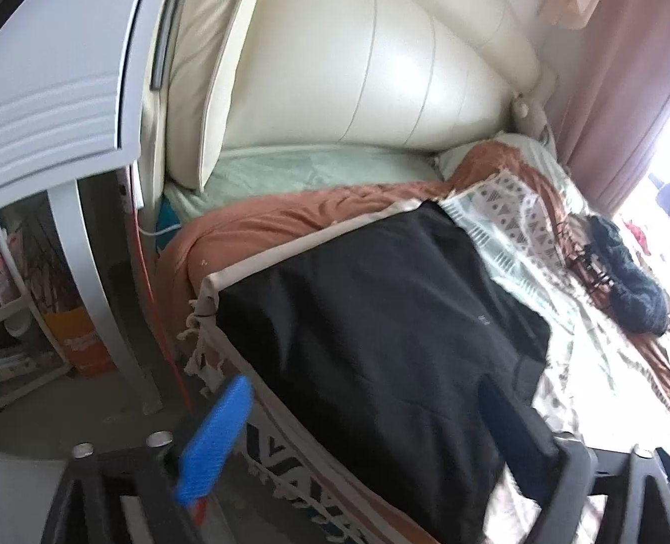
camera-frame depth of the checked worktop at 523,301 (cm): no checked worktop in view
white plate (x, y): not found
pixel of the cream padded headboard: 359,67
